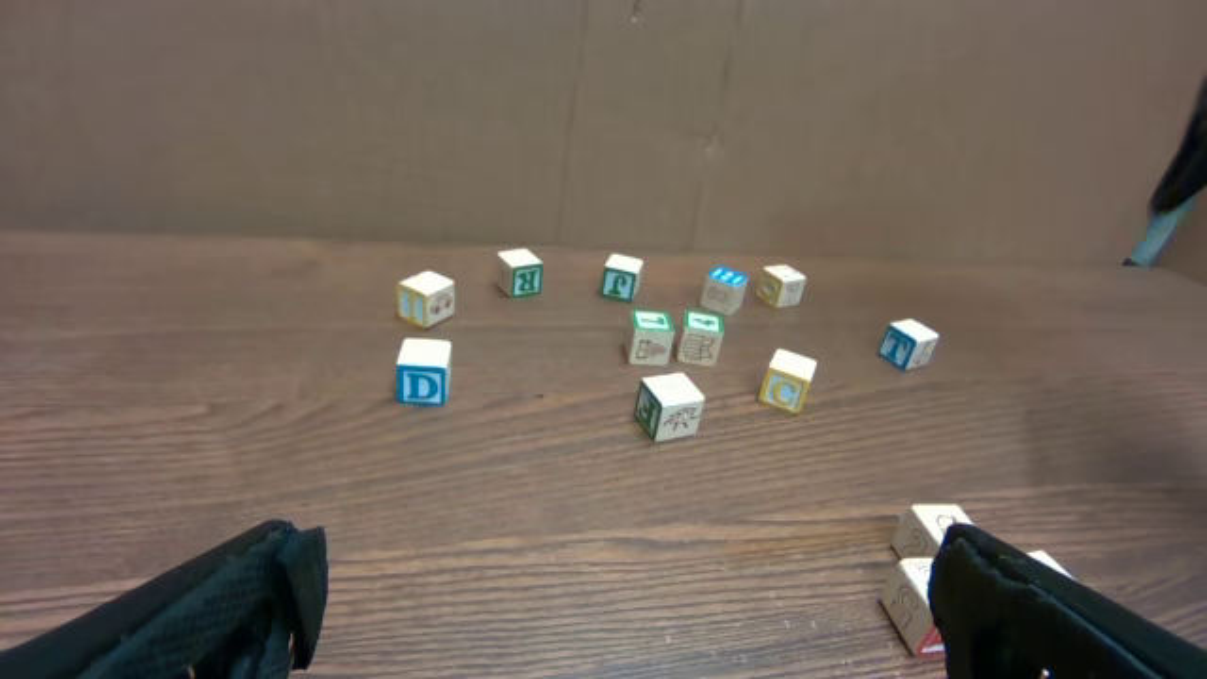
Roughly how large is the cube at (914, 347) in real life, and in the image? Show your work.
Real size ≈ 4.0 cm
Endpoints: (887, 334), (931, 356)
Size in pixels = √((931 − 887)² + (356 − 334)²) = 49 px
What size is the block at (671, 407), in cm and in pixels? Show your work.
Real size ≈ 4.2 cm
Endpoints: (636, 407), (702, 407)
Size in pixels = 702 − 636 = 66 px
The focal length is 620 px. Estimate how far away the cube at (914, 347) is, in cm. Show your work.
Depth = focal length × real size ÷ size in pixels = 620 × 4.0 ÷ 49 = 50.6 cm
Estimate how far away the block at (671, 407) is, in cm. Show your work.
Depth = focal length × real size ÷ size in pixels = 620 × 4.2 ÷ 66 = 39.5 cm
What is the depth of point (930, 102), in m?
0.657
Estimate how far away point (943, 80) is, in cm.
64.7
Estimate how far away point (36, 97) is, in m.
0.481
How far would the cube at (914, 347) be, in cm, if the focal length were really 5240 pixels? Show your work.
Depth = focal length × real size ÷ size in pixels = 5240 × 4.0 ÷ 49 = 427.8 cm
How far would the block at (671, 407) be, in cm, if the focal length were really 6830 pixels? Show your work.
Depth = focal length × real size ÷ size in pixels = 6830 × 4.2 ÷ 66 = 434.6 cm
